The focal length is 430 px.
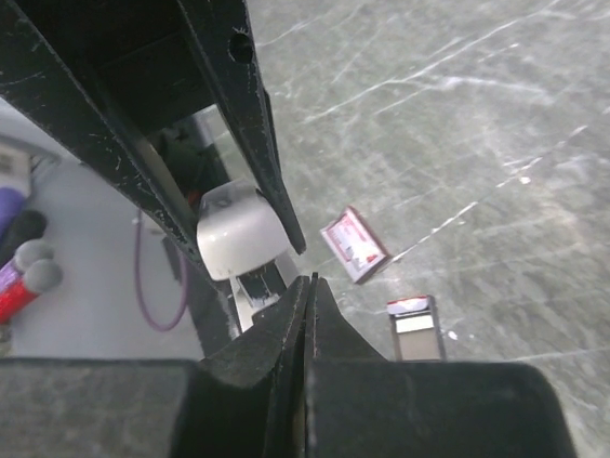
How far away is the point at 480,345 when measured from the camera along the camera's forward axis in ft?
1.098

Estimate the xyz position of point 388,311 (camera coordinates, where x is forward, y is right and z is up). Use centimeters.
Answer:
(37.4, 7.5, -7.3)

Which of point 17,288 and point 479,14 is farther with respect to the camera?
point 17,288

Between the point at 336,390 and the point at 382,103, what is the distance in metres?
0.435

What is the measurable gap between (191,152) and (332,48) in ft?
0.706

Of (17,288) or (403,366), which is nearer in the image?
(403,366)

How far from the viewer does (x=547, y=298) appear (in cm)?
31.6

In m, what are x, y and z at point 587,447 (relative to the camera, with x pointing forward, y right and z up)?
(0.283, 0.198, -0.153)

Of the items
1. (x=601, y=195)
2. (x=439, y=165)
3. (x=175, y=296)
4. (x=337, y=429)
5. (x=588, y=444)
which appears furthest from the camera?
(x=175, y=296)

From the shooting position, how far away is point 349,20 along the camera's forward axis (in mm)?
485

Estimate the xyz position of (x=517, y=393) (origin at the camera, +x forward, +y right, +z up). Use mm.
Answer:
(31, 16, -13)

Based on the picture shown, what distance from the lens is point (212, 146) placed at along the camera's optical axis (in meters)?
0.563

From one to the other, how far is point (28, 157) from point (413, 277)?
30.61 inches

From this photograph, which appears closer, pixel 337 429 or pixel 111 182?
pixel 337 429

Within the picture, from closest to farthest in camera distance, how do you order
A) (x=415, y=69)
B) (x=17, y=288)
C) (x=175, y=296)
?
(x=415, y=69) → (x=175, y=296) → (x=17, y=288)

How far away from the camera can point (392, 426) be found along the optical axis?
30 millimetres

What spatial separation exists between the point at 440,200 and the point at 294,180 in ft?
0.552

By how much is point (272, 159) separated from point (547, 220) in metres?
0.270

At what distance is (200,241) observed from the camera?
13.9 centimetres

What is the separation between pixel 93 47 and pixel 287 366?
12.4 cm

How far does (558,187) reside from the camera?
0.329 m

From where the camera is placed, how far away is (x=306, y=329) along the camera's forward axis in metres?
0.098

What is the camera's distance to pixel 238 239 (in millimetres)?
135
